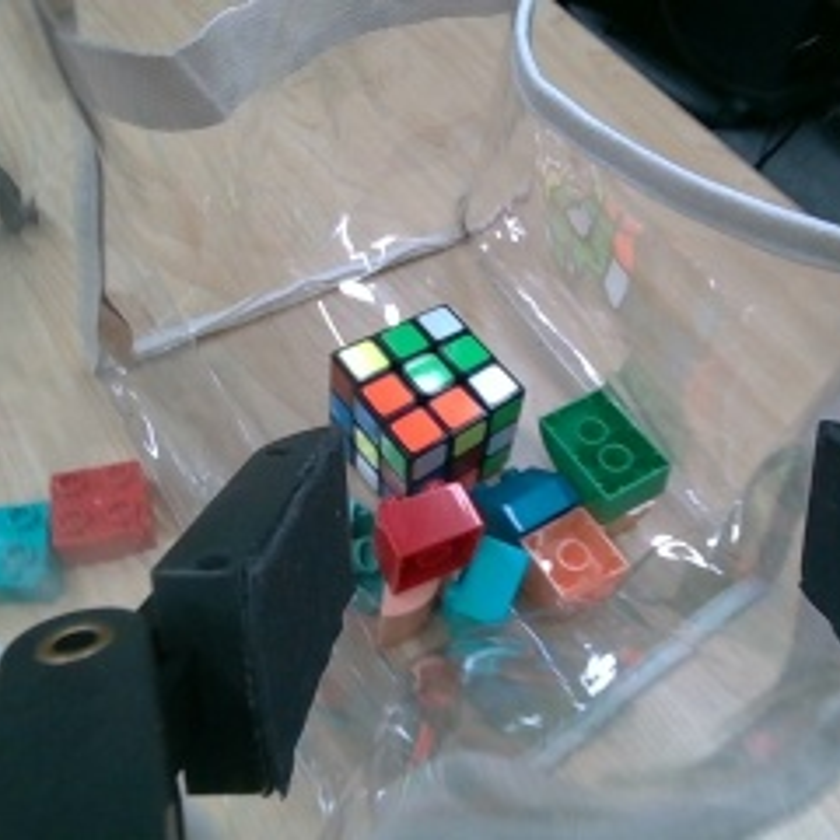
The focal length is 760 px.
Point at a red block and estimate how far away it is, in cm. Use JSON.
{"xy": [99, 495], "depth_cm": 28.3}
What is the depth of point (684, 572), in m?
0.326
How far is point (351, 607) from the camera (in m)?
0.293
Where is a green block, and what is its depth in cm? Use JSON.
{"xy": [610, 460], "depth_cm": 30.4}
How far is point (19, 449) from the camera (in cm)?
30.7
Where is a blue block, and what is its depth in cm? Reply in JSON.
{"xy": [526, 498], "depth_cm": 29.8}
